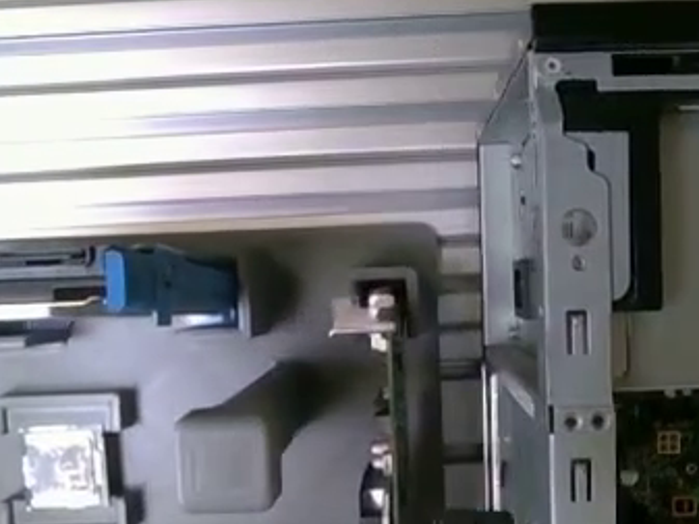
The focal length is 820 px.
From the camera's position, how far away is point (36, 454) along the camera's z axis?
1.209 ft

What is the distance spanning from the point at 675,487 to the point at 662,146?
201 millimetres

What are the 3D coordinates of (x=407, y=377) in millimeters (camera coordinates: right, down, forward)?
(27, 53, 369)

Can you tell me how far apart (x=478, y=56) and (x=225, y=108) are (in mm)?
118

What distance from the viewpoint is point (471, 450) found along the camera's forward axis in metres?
0.37

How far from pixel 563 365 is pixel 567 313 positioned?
1.3 centimetres

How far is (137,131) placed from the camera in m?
0.39

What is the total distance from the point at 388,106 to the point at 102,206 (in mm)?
139

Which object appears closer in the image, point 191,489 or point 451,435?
point 191,489

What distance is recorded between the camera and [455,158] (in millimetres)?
376

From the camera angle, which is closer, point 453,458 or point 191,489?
point 191,489

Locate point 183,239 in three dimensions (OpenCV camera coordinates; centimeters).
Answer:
(-7.5, -1.0, 38.2)

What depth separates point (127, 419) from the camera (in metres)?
0.38

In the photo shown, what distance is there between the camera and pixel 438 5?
1.238 ft

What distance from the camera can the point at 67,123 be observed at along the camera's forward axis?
0.39 metres

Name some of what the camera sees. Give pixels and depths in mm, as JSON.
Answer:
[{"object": "ram", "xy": [401, 427], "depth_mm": 308}]

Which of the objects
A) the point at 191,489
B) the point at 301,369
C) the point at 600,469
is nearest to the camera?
the point at 600,469

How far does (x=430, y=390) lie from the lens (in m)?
0.37
